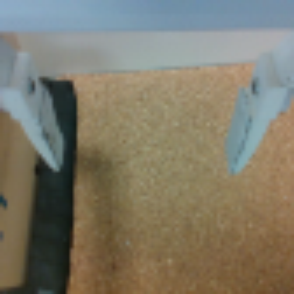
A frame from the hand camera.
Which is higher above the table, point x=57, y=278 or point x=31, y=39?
point x=57, y=278
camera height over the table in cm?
41.9
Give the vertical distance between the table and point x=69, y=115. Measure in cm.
16.0
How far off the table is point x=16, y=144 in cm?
7.4
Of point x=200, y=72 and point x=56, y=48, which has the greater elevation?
point x=56, y=48
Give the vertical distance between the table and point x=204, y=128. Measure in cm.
0.0
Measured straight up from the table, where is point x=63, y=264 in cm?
15.6
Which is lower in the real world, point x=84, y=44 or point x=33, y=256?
point x=84, y=44
